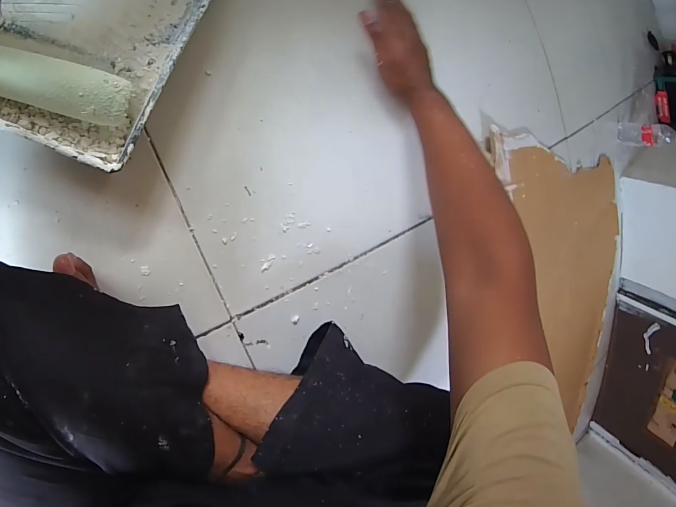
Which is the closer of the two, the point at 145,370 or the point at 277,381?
the point at 145,370

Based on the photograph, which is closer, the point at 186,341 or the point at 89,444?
the point at 89,444

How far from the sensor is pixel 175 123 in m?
0.399

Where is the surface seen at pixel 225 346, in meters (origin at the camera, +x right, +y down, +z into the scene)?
(-0.144, 0.122, 0.487)

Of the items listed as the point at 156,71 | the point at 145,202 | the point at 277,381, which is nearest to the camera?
the point at 156,71

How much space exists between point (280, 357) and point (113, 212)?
295 mm

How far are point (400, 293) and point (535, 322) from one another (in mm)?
291

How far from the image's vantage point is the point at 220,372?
0.432m

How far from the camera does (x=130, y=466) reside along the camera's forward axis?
0.958 ft

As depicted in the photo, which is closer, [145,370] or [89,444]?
[89,444]

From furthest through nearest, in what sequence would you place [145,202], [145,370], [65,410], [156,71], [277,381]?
[277,381] > [145,202] > [156,71] > [145,370] > [65,410]

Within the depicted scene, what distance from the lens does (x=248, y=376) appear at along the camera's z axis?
1.465 ft

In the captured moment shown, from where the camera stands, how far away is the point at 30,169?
329 millimetres

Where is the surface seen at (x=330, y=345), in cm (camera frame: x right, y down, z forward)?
(-0.7, 11.5, 48.6)

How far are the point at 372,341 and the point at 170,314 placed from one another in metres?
0.322

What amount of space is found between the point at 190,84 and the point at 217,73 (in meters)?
0.035

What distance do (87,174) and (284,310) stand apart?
302mm

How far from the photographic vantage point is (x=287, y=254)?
0.499 metres

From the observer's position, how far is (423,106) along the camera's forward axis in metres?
0.464

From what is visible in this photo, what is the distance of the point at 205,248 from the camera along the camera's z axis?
1.468 ft

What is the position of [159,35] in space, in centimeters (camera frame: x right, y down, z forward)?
(-17.9, -24.5, 35.0)

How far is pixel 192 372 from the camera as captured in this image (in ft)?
1.276

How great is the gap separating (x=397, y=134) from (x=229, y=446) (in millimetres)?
468
